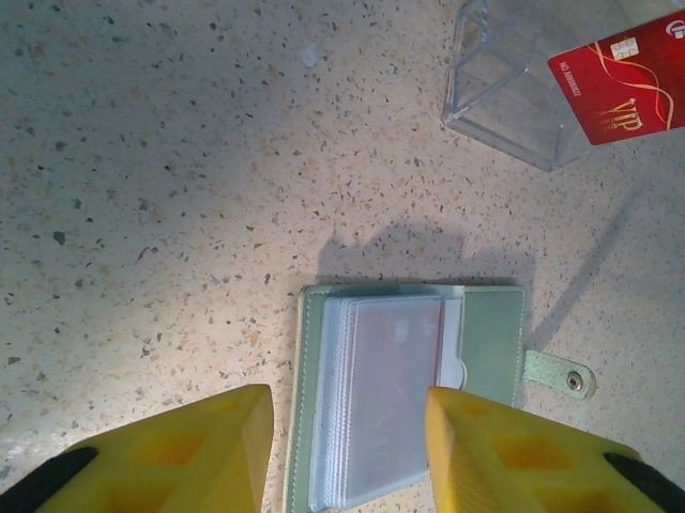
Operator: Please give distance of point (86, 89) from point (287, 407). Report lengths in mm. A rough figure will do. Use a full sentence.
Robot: A straight line from point (86, 89) to point (287, 407) would be 142 mm long.
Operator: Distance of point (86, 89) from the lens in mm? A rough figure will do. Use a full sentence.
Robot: The photo places point (86, 89) at a depth of 133 mm.
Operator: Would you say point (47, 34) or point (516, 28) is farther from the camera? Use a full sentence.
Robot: In terms of distance to the camera, between point (47, 34) and point (516, 28) the larger belongs to point (516, 28).
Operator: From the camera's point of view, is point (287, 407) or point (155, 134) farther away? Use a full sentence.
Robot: Of point (155, 134) and point (287, 407), the one farther from the camera is point (287, 407).
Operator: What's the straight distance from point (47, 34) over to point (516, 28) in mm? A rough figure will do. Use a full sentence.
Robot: The estimated distance from point (516, 28) to point (47, 34) is 238 mm.
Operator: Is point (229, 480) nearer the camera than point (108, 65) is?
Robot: Yes.
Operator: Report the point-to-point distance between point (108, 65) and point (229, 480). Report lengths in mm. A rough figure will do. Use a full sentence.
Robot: distance from point (108, 65) to point (229, 480) is roughly 134 mm
